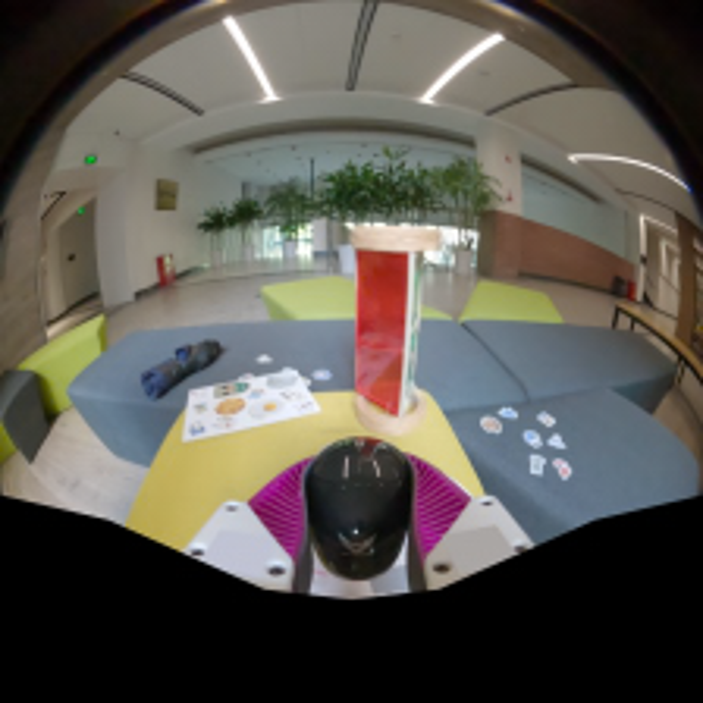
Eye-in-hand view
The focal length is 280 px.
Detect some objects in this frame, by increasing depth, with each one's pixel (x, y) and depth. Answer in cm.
red wooden display stand: [390, 258], 27.2 cm
small paper sticker: [538, 462], 32.2 cm
small paper sticker: [531, 437], 37.1 cm
small paper sticker: [491, 425], 41.5 cm
white sticker sheet: [252, 400], 41.9 cm
dark blue folded umbrella: [161, 378], 48.5 cm
green ottoman: [491, 299], 116.1 cm
green ottoman: [327, 296], 117.0 cm
green potted plant: [469, 193], 349.8 cm
framed wall picture: [167, 189], 379.4 cm
red fire extinguisher box: [164, 265], 408.8 cm
green potted plant: [214, 221], 530.9 cm
green potted plant: [287, 205], 536.1 cm
green potted plant: [246, 214], 536.4 cm

